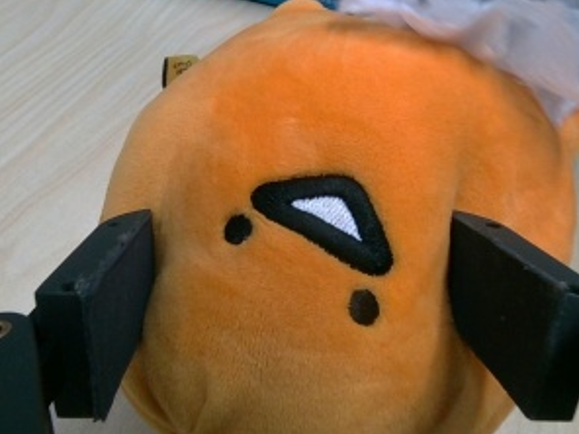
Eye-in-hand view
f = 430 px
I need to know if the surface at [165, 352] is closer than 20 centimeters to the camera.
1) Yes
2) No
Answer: 1) Yes
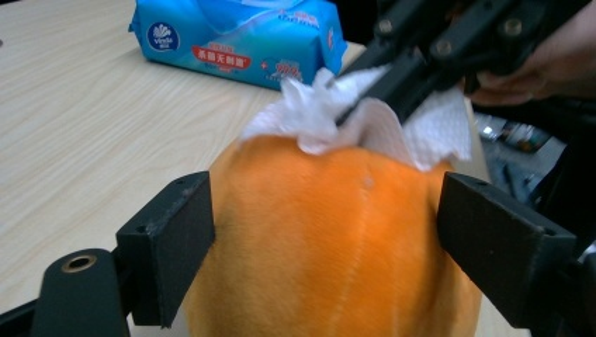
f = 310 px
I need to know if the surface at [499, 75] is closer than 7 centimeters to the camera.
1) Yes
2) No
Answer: 2) No
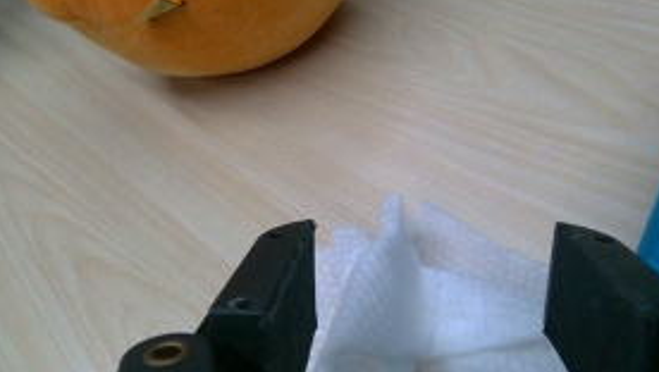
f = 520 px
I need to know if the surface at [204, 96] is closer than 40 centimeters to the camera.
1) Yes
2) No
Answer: 1) Yes
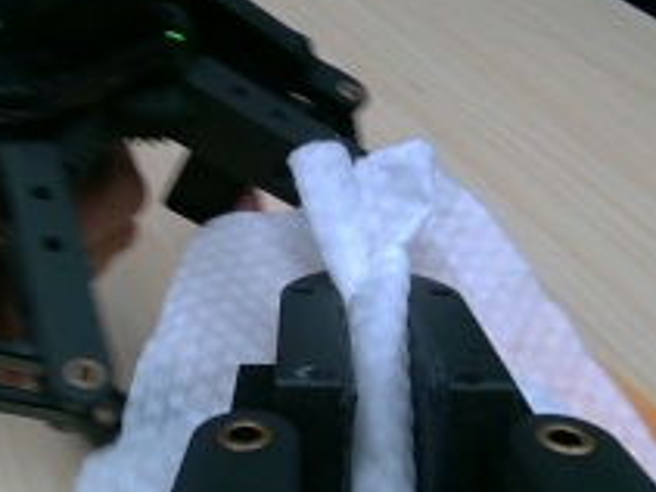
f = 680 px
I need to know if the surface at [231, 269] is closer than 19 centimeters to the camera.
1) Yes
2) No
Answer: 1) Yes
